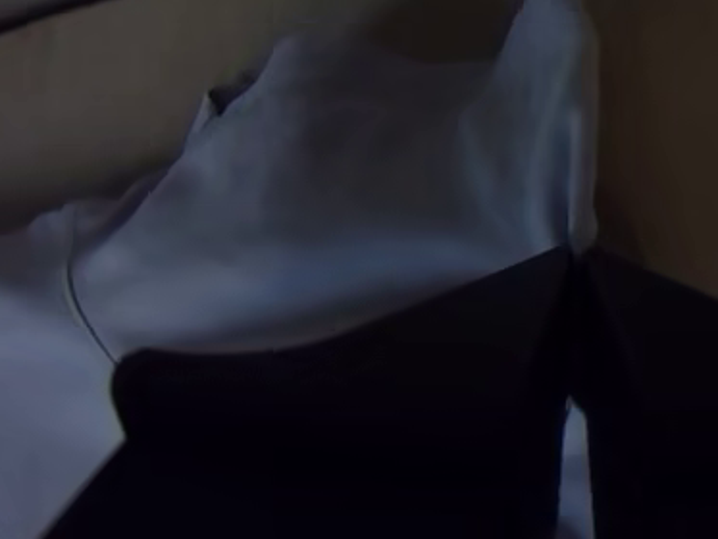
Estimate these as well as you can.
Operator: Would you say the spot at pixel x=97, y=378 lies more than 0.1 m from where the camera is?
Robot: yes
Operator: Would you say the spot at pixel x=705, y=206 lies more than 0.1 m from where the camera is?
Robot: yes
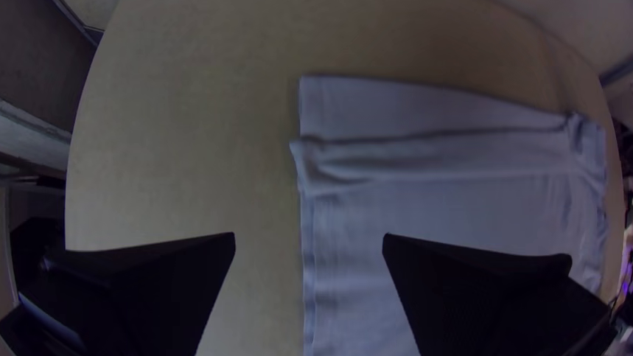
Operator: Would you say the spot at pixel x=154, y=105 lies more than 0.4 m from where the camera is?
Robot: no
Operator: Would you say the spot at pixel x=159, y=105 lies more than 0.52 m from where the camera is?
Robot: no
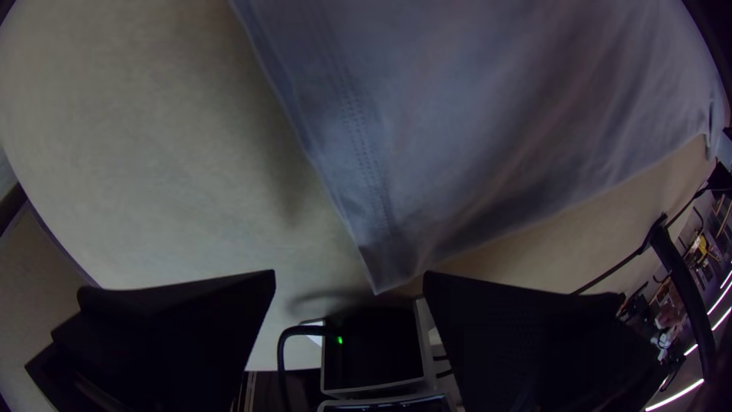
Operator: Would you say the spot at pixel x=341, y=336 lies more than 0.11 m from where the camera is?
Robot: yes
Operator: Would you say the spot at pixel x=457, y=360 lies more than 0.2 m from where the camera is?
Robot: no
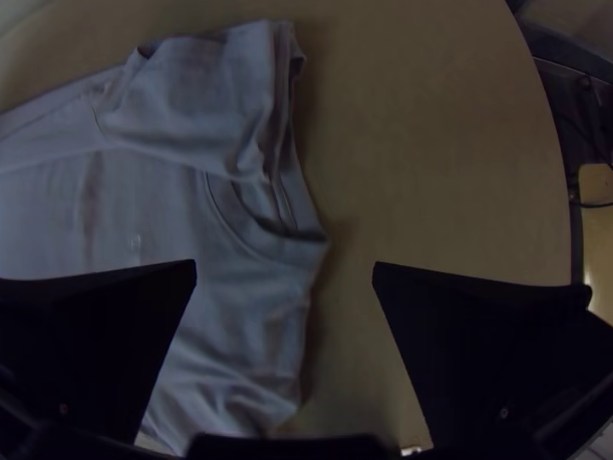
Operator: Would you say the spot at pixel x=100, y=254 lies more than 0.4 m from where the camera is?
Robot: no
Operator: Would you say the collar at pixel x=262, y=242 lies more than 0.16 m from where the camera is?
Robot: yes
